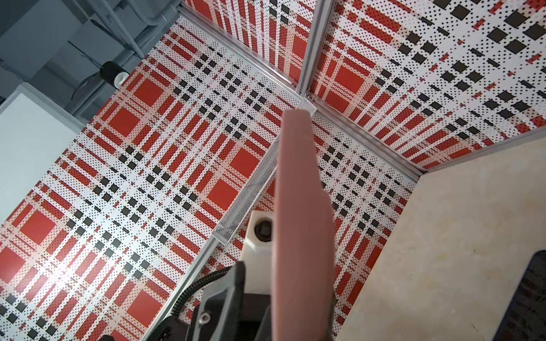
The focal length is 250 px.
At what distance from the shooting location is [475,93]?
480 millimetres

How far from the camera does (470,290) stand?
357 mm

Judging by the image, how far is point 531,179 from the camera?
0.37 metres

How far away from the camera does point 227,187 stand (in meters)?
0.79

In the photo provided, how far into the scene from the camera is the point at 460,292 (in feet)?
1.22

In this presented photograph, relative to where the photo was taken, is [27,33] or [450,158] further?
[27,33]

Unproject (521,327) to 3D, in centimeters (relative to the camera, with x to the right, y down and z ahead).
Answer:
(28.0, 16.6, 25.8)

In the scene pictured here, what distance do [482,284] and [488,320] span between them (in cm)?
5.3

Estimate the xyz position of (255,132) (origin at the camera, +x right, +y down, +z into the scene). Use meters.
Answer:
(-0.054, -0.113, 0.823)

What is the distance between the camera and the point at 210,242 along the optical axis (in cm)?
73.1

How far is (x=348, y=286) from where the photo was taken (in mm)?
734

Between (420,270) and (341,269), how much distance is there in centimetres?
28.5

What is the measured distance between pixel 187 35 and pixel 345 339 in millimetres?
990

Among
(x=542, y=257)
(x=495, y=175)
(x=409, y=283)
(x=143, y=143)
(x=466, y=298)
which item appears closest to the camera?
(x=542, y=257)

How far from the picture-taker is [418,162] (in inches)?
30.25

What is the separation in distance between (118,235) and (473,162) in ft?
3.09

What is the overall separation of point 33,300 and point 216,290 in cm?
86.6

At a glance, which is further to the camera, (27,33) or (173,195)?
(27,33)

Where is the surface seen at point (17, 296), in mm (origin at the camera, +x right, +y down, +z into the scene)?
(-687, 322, 718)

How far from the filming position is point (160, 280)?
73.0 centimetres

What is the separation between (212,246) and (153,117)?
425 mm

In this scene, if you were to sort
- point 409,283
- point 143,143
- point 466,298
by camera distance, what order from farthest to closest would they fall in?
point 143,143, point 409,283, point 466,298

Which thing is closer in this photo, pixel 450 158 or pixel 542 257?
pixel 542 257
